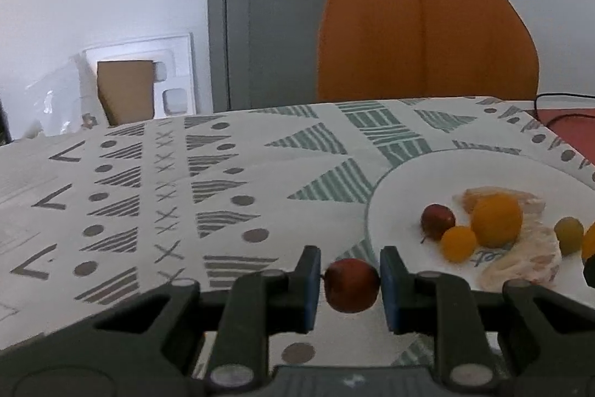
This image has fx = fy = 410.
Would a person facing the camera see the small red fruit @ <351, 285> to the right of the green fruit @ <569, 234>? yes
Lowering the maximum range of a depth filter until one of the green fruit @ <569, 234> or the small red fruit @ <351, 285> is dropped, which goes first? the green fruit
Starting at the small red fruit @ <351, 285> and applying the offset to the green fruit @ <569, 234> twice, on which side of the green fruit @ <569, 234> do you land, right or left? right
